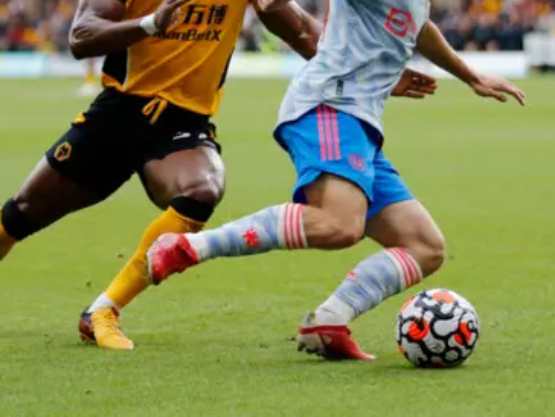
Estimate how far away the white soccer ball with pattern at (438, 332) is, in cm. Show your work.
Opposite edges: (395, 328), (480, 328)
Real size ≈ 32.4 cm
Apparent size = 480 − 395 = 85 px
Focal length ≈ 3550 px
Distance = focal length × real size / apparent size = 3550 × 32.4 / 85 = 1353.2 cm
